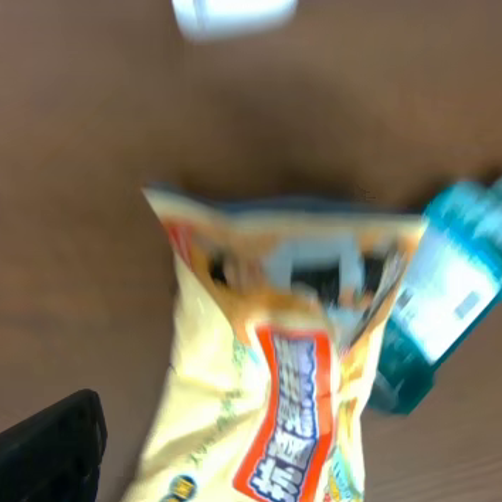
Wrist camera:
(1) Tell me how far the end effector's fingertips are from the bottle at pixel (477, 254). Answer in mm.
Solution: 214 millimeters
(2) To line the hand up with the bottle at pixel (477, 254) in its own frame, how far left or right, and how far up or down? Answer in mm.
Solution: right by 103 millimeters, down by 50 millimeters
